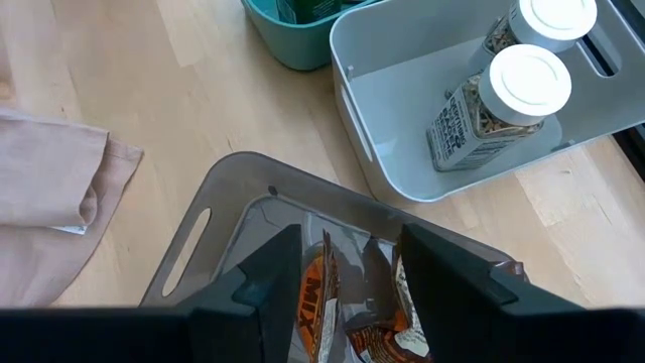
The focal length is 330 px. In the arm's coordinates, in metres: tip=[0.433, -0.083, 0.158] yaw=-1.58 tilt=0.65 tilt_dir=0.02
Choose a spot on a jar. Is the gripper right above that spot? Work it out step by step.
Jar: pixel (498, 107)
Spot straight below the gripper: (339, 259)
Gap right in the image ≈ 0.086 m
Gap up in the image ≈ 0.076 m
Image right, in the arm's axes = (cos(yaw), sin(yaw)) = (cos(-1.58), sin(-1.58)) = (-0.009, -1.000)
Image up, in the arm's axes = (-sin(yaw), cos(yaw)) = (1.000, -0.009)
Move = gap right * image right + gap up * image up = 0.086 * (-0.009, -1.000) + 0.076 * (1.000, -0.009) = (0.075, -0.087) m
New position = tip + move = (0.433, -0.083) + (0.075, -0.087) = (0.508, -0.170) m
Distance to move = sqrt(0.075^2 + (-0.087)^2) = 0.115 m
Lined up (within 0.02 m)? 0.115 >= 0.02, so no
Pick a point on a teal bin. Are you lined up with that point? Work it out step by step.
Teal bin: pixel (296, 41)
Spot straight below the gripper: (339, 259)
Gap right in the image ≈ -0.031 m
Gap up in the image ≈ 0.154 m
Image right, in the arm's axes = (cos(yaw), sin(yaw)) = (cos(-1.58), sin(-1.58)) = (-0.009, -1.000)
Image up, in the arm's axes = (-sin(yaw), cos(yaw)) = (1.000, -0.009)
Move = gap right * image right + gap up * image up = -0.031 * (-0.009, -1.000) + 0.154 * (1.000, -0.009) = (0.154, 0.030) m
New position = tip + move = (0.433, -0.083) + (0.154, 0.030) = (0.587, -0.053) m
Distance to move = sqrt(0.154^2 + 0.030^2) = 0.157 m
Lined up (within 0.02 m)? 0.157 >= 0.02, so no
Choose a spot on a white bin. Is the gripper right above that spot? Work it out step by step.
White bin: pixel (406, 41)
Spot straight below the gripper: (339, 259)
Gap right in the image ≈ 0.058 m
Gap up in the image ≈ 0.177 m
Image right, in the arm's axes = (cos(yaw), sin(yaw)) = (cos(-1.58), sin(-1.58)) = (-0.009, -1.000)
Image up, in the arm's axes = (-sin(yaw), cos(yaw)) = (1.000, -0.009)
Move = gap right * image right + gap up * image up = 0.058 * (-0.009, -1.000) + 0.177 * (1.000, -0.009) = (0.176, -0.060) m
New position = tip + move = (0.433, -0.083) + (0.176, -0.060) = (0.609, -0.143) m
Distance to move = sqrt(0.176^2 + (-0.060)^2) = 0.186 m
Lined up (within 0.02 m)? 0.186 >= 0.02, so no
